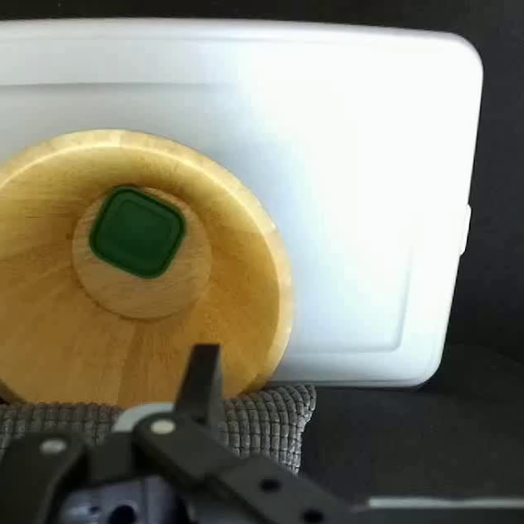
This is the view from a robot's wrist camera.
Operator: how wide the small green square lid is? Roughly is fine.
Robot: 90 mm
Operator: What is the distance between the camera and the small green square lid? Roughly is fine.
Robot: 666 mm
